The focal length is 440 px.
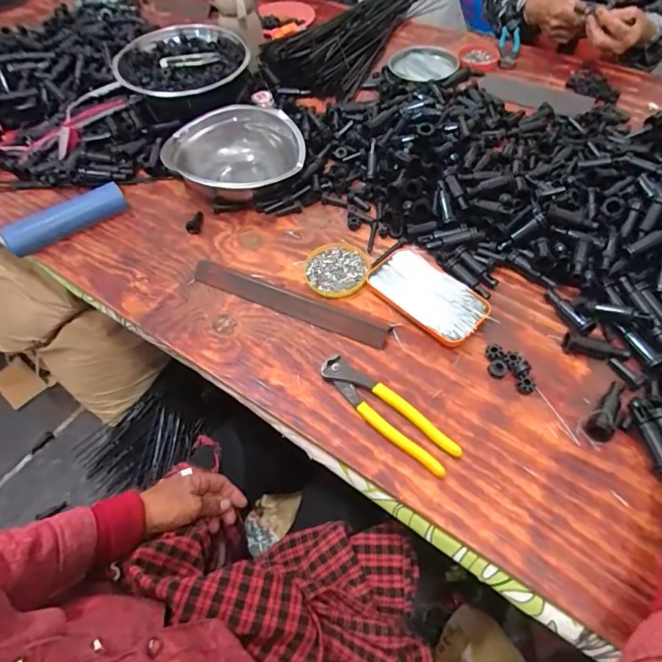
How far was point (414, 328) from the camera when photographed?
1.709 ft

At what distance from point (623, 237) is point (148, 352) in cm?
103.3

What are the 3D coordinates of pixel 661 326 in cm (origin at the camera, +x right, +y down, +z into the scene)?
(36.6, -0.5, 47.2)

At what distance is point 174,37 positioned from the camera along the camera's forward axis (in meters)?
0.798

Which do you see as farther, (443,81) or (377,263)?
(443,81)

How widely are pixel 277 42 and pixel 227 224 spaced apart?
521mm

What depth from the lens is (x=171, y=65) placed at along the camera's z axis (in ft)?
2.596

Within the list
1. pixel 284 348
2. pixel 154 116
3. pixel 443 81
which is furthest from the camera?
pixel 443 81

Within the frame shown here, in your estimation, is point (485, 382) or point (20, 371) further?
point (20, 371)

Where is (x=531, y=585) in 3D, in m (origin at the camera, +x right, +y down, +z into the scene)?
(0.170, 0.214, 0.378)

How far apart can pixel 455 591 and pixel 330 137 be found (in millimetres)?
1005

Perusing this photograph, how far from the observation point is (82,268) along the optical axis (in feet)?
2.024

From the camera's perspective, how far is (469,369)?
488 mm

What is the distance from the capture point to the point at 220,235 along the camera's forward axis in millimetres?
642

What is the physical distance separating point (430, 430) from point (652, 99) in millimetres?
774

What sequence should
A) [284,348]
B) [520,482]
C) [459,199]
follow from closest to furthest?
[520,482], [284,348], [459,199]

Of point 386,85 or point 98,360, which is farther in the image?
point 98,360

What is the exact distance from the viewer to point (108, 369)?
3.818 feet

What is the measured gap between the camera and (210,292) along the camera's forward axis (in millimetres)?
583

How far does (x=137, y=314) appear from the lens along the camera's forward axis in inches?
22.54

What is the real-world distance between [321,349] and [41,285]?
2.464ft

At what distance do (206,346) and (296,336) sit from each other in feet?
0.351

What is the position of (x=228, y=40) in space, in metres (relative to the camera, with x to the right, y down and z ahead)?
(-0.187, -0.534, 0.798)
